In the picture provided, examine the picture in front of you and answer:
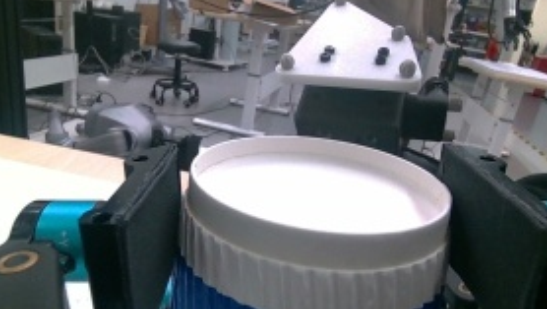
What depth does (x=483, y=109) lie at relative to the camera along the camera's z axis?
298.3 cm

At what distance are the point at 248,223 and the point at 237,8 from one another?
288.9cm

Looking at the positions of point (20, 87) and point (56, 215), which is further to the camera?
point (20, 87)

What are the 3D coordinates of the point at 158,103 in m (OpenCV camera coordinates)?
(-0.880, -0.389, 3.278)

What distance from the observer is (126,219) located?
7.2cm

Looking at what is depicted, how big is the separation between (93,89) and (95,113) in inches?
45.95

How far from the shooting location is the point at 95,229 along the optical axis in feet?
0.229

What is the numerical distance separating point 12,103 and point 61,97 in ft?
5.473

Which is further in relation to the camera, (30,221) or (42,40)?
(42,40)

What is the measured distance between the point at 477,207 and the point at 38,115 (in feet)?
9.239

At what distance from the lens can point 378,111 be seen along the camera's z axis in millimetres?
161

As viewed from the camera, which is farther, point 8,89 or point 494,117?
point 494,117

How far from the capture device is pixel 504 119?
8.657ft

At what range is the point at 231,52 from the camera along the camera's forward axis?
457.0cm

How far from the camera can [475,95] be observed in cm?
325.6

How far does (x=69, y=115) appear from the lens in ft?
8.395

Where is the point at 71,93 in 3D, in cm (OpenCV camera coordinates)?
(-126.2, -38.0, 267.5)
